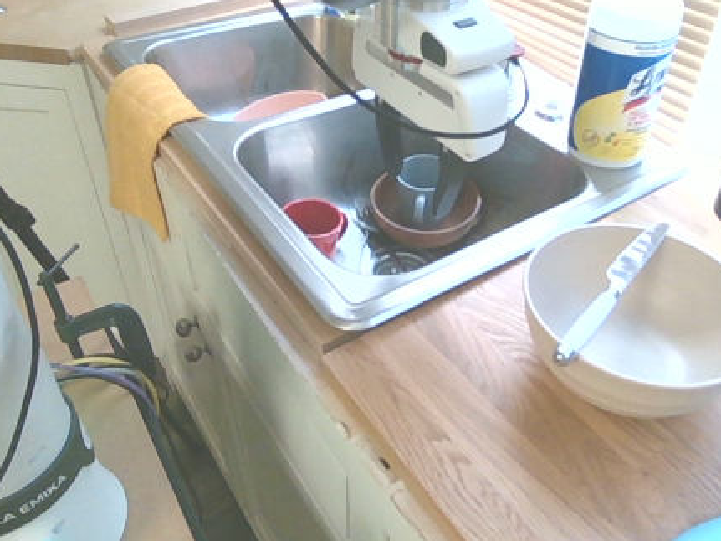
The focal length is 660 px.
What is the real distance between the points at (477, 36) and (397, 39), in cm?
6.9
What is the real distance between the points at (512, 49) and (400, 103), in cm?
13.1
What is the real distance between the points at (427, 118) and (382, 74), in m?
0.077
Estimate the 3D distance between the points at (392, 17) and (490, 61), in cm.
9.0
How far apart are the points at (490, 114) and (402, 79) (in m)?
0.108
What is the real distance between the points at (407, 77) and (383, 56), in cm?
4.3
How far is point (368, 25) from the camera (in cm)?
62.9
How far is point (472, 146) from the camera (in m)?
0.548
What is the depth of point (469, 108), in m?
0.528
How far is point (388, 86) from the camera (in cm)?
63.5
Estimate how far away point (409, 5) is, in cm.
52.9
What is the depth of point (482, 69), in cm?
53.2
